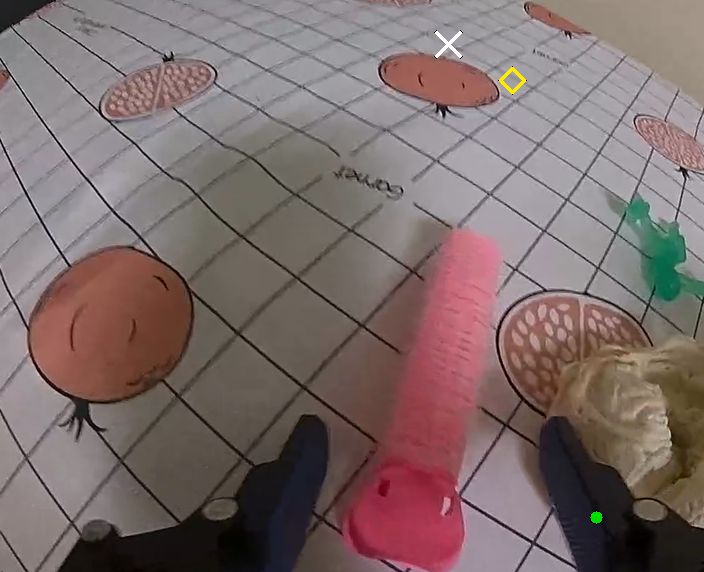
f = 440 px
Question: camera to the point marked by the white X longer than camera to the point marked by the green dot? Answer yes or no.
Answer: Yes

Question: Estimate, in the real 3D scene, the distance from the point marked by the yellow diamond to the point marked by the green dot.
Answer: Approx. 10.3 inches

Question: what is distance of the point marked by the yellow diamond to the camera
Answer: Approx. 9.8 inches

